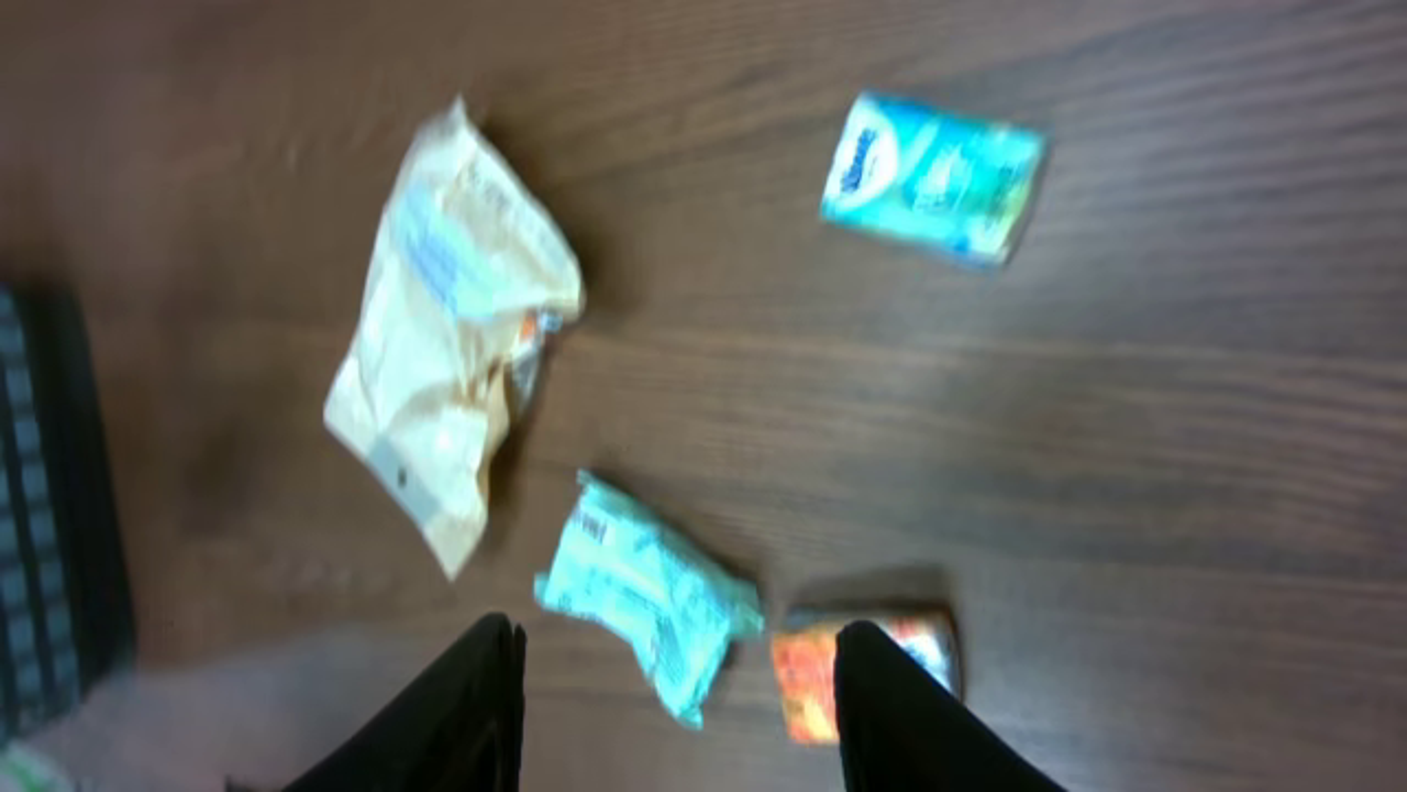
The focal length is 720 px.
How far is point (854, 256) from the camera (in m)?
0.313
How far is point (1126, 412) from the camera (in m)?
0.275
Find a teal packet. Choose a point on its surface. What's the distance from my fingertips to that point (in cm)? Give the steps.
Where the fingertips would meet: at (695, 655), depth ~ 9.5 cm
Teal packet: at (931, 185), depth ~ 27.0 cm
Forward = object depth - fingertip depth = 27.0 - 9.5 = 17.5 cm
Right of the fingertips ~ 8.9 cm
Down from the fingertips ~ -11.4 cm
Distance = sqrt(forward**2 + right**2 + down**2) = sqrt(17.5**2 + 8.9**2 + (-11.4)**2) = 22.7 cm
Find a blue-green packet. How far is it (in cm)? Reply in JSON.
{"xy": [632, 581], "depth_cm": 35.3}
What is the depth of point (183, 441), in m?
0.538
